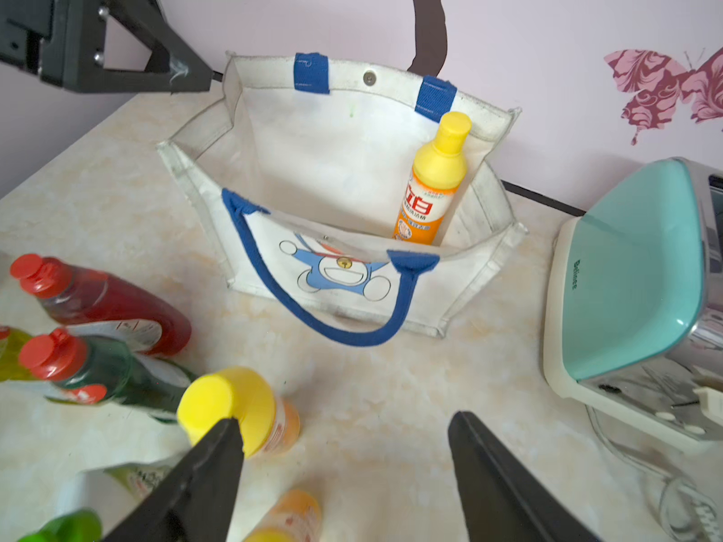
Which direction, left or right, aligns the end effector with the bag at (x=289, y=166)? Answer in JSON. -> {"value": "left"}
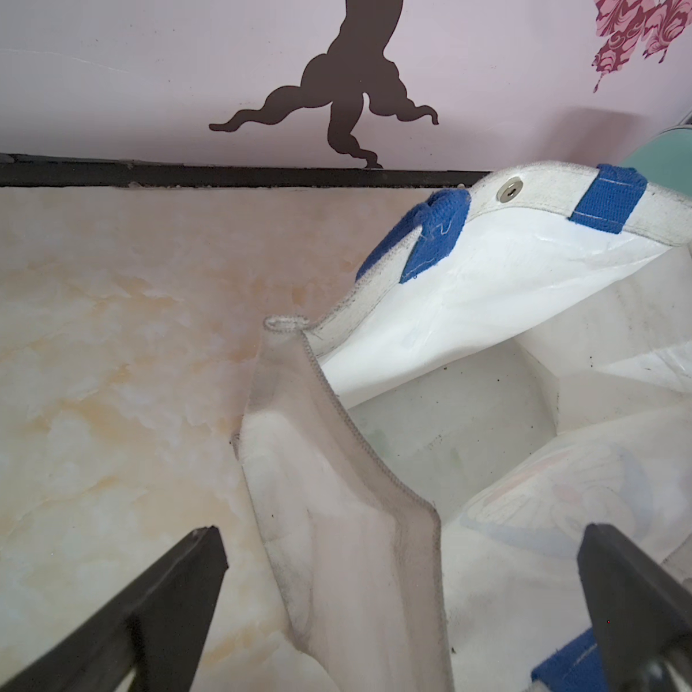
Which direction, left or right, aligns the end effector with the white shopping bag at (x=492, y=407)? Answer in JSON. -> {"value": "right"}
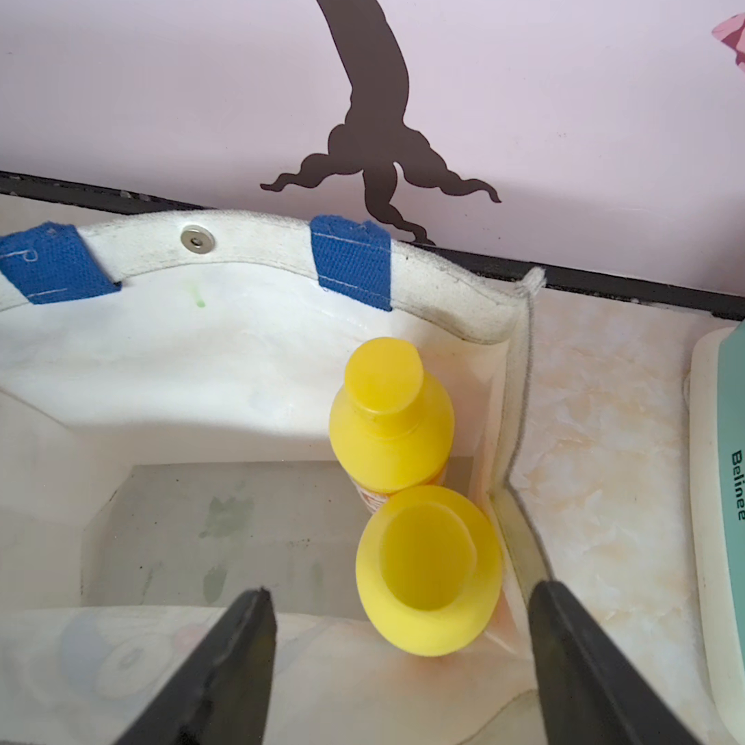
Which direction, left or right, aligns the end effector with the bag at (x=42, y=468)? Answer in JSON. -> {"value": "left"}
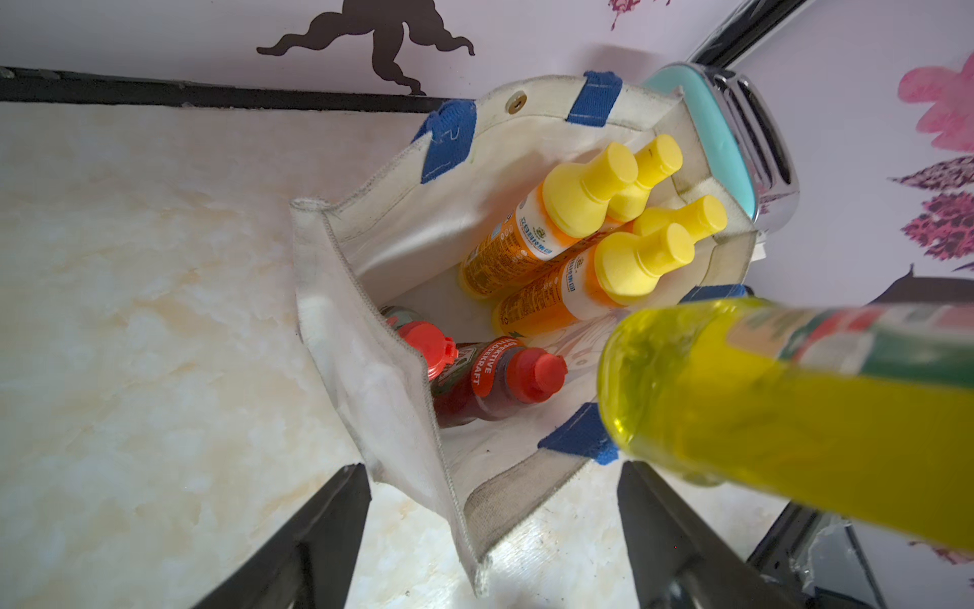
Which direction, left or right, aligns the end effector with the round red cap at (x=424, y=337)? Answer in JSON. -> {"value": "left"}
